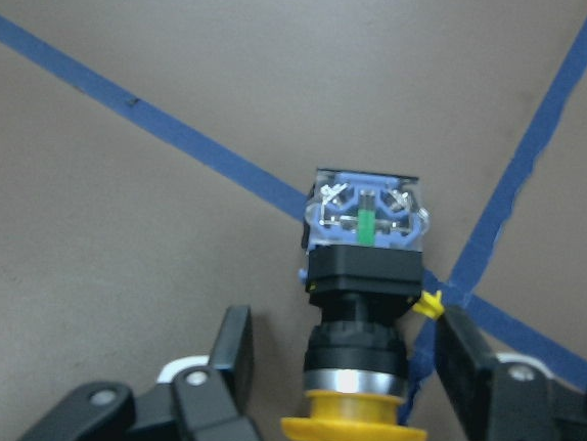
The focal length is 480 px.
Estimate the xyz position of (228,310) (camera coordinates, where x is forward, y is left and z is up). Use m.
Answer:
(0.152, 0.020, -0.028)

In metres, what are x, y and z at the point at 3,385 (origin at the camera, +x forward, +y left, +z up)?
(0.149, 0.089, -0.050)

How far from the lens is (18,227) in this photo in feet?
0.549

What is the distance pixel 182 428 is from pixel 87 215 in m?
0.107

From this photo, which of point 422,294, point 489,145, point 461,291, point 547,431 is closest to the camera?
point 547,431

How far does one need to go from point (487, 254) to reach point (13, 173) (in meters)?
0.172

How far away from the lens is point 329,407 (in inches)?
4.90

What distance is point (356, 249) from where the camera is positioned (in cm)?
13.8

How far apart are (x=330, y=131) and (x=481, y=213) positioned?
6.4 cm

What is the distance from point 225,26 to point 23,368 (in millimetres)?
148

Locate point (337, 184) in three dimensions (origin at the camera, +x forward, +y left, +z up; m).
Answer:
(0.148, -0.014, 0.011)

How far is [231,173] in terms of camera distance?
177mm

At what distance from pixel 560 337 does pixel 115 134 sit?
0.571 ft

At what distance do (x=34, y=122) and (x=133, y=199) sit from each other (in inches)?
2.01

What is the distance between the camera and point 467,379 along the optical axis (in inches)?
4.70

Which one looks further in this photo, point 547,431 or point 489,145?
point 489,145

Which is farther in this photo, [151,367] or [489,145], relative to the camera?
[489,145]

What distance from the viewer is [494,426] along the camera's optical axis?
8.3cm

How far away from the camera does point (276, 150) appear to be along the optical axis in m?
0.181

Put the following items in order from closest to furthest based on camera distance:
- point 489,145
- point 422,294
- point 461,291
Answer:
point 422,294, point 461,291, point 489,145

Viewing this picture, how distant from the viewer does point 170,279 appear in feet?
0.532

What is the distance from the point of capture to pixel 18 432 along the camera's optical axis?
14.5 centimetres

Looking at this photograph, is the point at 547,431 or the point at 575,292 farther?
the point at 575,292
